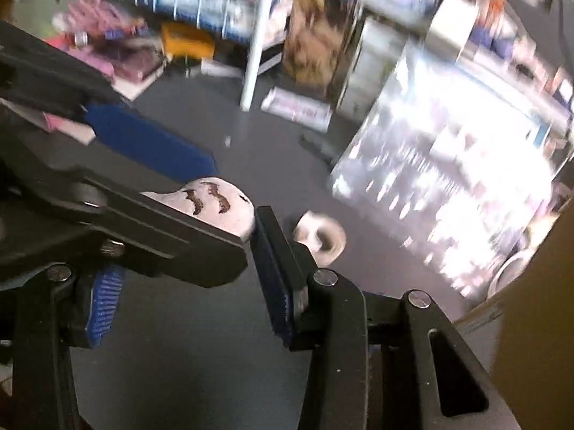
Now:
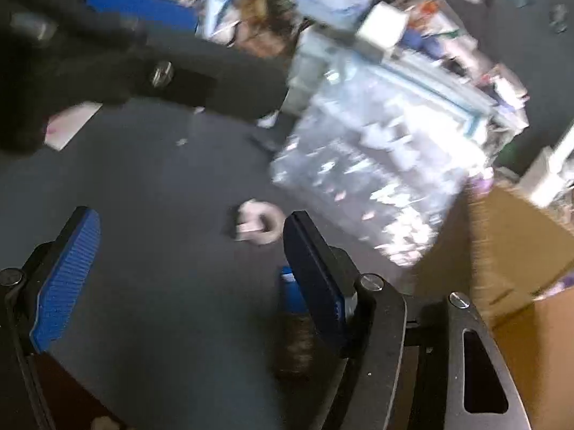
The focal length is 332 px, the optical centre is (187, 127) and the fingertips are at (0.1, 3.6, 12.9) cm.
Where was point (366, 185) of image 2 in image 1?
[432, 200]
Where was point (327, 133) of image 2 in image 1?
[392, 140]
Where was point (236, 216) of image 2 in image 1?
[293, 232]
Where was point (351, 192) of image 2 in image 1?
[416, 208]
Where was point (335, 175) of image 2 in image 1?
[399, 188]
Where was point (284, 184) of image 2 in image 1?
[345, 196]
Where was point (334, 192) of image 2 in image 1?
[398, 207]
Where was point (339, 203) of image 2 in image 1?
[404, 220]
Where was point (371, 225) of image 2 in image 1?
[436, 246]
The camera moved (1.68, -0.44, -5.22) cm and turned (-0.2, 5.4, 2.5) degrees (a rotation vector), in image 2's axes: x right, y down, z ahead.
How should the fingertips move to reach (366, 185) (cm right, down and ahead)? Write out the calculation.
In image 1: (432, 200)
Lens distortion: too large to triangulate
Depth ≈ 31.7 cm
Right of the camera ≈ 19.3 cm
Down from the camera ≈ 6.2 cm
From the fingertips = (right, down, depth) − fingertips = (19.3, 6.2, 31.7) − (0.1, 3.6, 12.9) = (19.2, 2.6, 18.8) cm
Is that point where the fingertips would close? no
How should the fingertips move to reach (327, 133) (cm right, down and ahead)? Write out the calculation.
In image 1: (392, 140)
Lens distortion: too large to triangulate
Depth ≈ 34.5 cm
Right of the camera ≈ 15.6 cm
Down from the camera ≈ 0.7 cm
From the fingertips = (right, down, depth) − fingertips = (15.6, 0.7, 34.5) − (0.1, 3.6, 12.9) = (15.5, -2.9, 21.6) cm
Is that point where the fingertips would close? no
